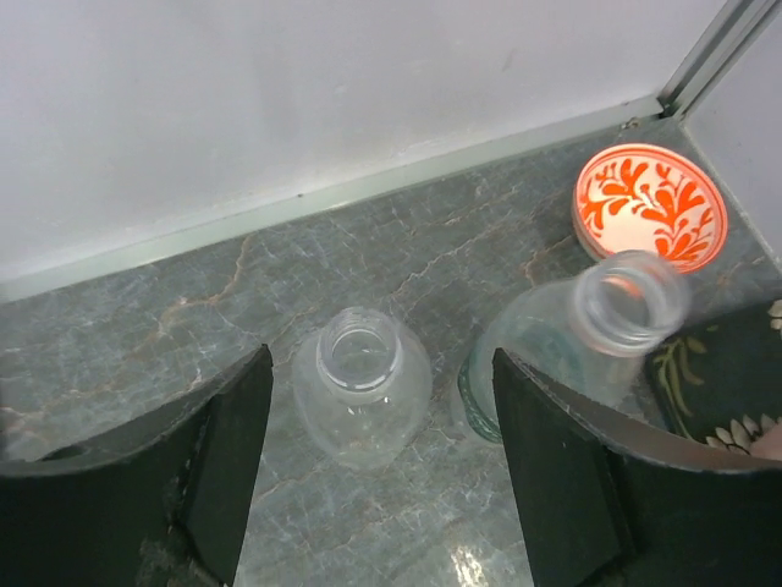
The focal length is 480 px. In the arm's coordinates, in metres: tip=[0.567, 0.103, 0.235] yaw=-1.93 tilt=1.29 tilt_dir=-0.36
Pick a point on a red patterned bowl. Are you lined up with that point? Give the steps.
Red patterned bowl: at (644, 198)
Going straight down, the gripper lands at: (382, 378)
Offset right in the picture ≈ 0.222 m
Offset up in the picture ≈ 0.193 m
Picture right, in the arm's axes = (cos(yaw), sin(yaw)) = (cos(-1.93), sin(-1.93)) = (-0.352, -0.936)
Picture up, in the arm's axes = (-sin(yaw), cos(yaw)) = (0.936, -0.352)
Move = offset right × picture right + offset up × picture up = 0.222 × (-0.352, -0.936) + 0.193 × (0.936, -0.352) = (0.103, -0.276) m
New position = tip + move = (0.567, 0.103) + (0.103, -0.276) = (0.670, -0.173) m
Distance to move = √(0.103² + (-0.276)²) = 0.295 m
Lined up (within 0.02 m)? 0.295 ≥ 0.02, so no
